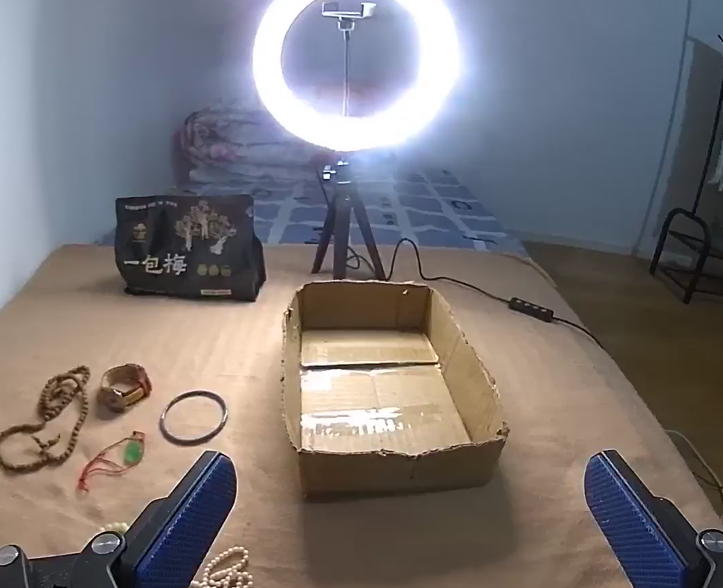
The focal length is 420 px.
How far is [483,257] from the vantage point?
795 mm

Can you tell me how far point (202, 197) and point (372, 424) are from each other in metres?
0.384

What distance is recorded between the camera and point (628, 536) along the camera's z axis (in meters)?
0.067

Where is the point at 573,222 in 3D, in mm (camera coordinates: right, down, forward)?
(1062, -383, 1904)

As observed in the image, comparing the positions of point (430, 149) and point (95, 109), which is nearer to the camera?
point (95, 109)

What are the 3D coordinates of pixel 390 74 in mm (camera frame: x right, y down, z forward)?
(30, -285, 484)

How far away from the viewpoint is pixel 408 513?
0.295 meters

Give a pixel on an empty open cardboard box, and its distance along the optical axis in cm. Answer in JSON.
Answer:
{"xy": [392, 384], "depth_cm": 42.8}

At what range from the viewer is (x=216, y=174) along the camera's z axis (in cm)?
128.1

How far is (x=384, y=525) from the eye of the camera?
284mm

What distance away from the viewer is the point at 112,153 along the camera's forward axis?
0.884 m

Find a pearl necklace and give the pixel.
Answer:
(230,587)

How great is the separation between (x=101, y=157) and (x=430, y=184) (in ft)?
3.479

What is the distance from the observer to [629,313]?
1354mm

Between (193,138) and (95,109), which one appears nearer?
(95,109)

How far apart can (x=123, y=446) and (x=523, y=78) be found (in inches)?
75.24

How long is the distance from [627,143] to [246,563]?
2.230m

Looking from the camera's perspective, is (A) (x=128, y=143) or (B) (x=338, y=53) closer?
(B) (x=338, y=53)

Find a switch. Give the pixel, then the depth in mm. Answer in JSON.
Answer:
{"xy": [531, 310], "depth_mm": 588}

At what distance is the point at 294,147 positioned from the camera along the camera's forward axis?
1274 mm
